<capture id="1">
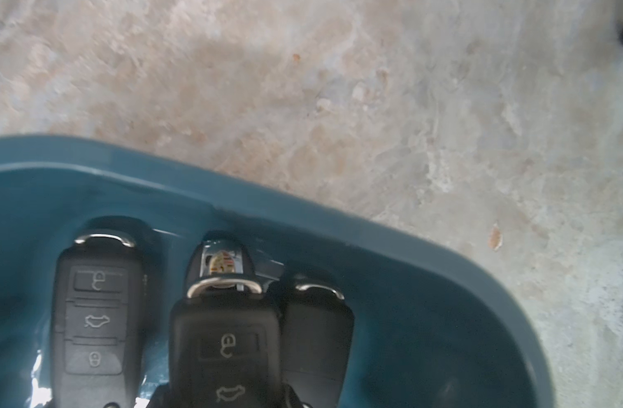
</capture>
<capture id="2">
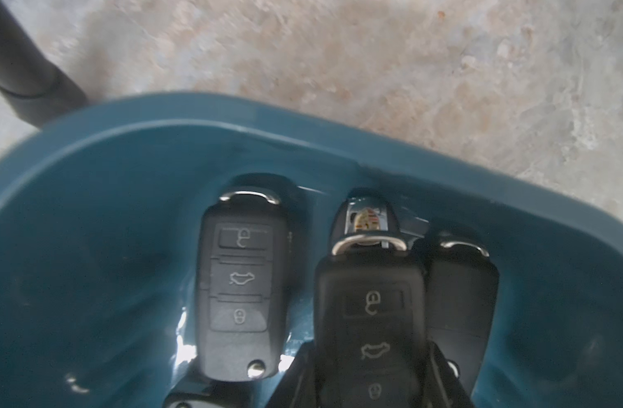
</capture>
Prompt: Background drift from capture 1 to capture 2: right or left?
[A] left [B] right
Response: [B]

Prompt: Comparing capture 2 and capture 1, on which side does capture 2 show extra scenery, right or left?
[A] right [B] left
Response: [B]

